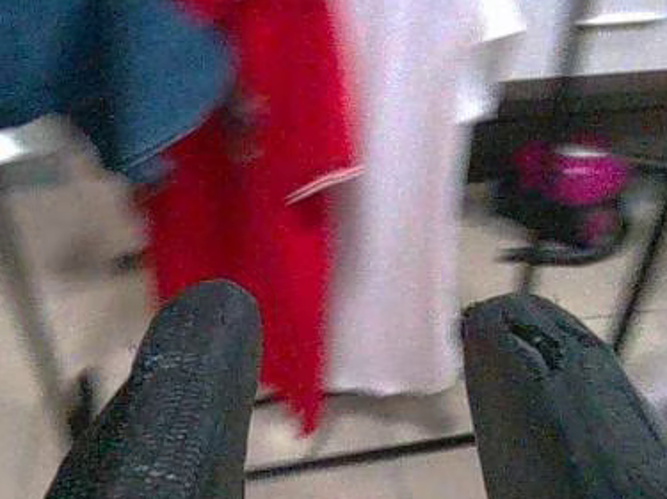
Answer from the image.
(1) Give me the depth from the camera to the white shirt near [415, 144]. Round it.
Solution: 79 centimetres
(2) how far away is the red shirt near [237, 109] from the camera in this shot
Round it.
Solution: 73 centimetres
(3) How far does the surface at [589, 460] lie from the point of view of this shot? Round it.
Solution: 6 centimetres
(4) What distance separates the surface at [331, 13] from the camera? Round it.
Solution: 68 centimetres
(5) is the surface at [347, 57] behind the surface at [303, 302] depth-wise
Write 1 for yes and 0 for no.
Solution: 0
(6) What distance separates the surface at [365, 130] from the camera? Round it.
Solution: 80 centimetres
